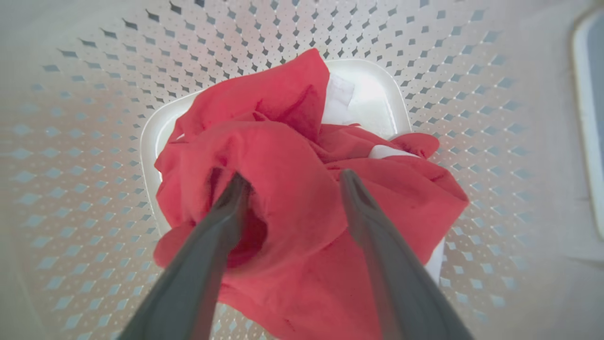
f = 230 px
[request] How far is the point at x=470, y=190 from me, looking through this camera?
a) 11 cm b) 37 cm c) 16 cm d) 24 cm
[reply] c)
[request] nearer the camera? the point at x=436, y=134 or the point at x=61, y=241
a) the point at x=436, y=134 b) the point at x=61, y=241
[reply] b)
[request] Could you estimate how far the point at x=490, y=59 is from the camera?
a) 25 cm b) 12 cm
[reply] b)
